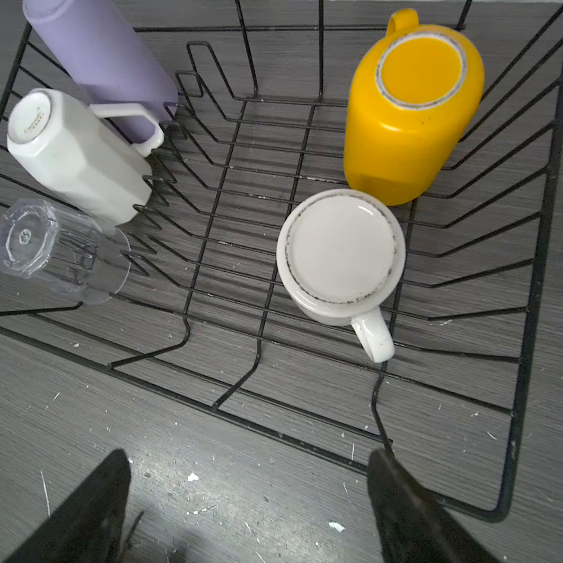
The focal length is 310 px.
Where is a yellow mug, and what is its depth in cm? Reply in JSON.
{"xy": [415, 92], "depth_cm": 19.3}
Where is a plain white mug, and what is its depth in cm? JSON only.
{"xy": [340, 243], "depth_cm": 20.4}
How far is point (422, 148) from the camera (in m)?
0.203
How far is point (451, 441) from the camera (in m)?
0.261
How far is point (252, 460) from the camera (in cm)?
29.6
